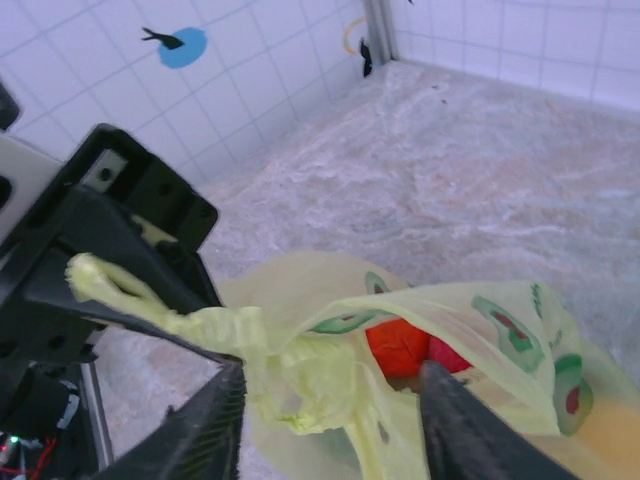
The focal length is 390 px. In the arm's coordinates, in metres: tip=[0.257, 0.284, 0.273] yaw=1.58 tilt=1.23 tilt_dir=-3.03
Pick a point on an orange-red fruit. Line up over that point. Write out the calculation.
Orange-red fruit: pixel (400, 345)
Where the gripper would land: (396, 469)
Error right in the image: about -0.006 m
Error up in the image: about 0.123 m
Image right, in the arm's axes = (cos(yaw), sin(yaw)) = (cos(1.58), sin(1.58)) = (-0.009, 1.000)
Image up, in the arm's axes = (-sin(yaw), cos(yaw)) = (-1.000, -0.009)
Move = error right * image right + error up * image up = -0.006 * (-0.009, 1.000) + 0.123 * (-1.000, -0.009) = (-0.123, -0.007) m
Goal = tip + move = (0.257, 0.284) + (-0.123, -0.007) = (0.134, 0.277) m
Distance to move = sqrt((-0.123)^2 + (-0.007)^2) = 0.123 m
Lined up before the move (within 0.02 m)? 0.123 >= 0.02, so no
